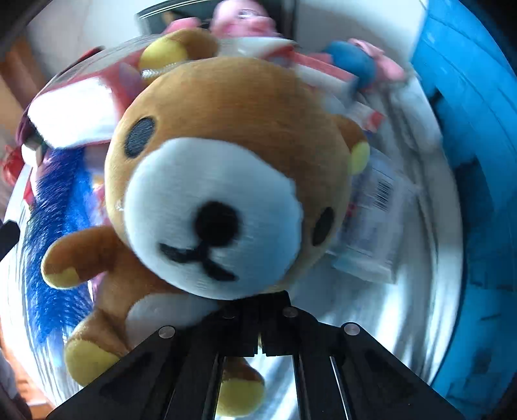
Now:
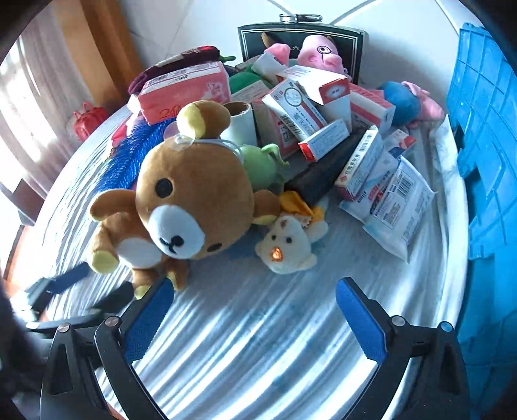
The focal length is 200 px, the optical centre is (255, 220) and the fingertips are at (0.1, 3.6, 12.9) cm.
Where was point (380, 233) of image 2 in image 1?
[356, 263]
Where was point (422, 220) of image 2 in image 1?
[405, 228]
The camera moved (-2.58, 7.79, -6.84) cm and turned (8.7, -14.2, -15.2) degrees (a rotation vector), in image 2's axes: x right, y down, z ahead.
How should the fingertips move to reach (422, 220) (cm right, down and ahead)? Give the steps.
Same point in image 1: (405, 228)
Lens distortion: too large to triangulate
Depth by eye ≈ 18.8 cm
Right of the camera ≈ 21.2 cm
Down from the camera ≈ 0.0 cm
Offset = (right, down, depth) − fingertips = (21.2, 0.0, 18.8) − (0.1, 3.6, 12.9) = (21.1, -3.6, 5.9) cm
Between the fingers? no
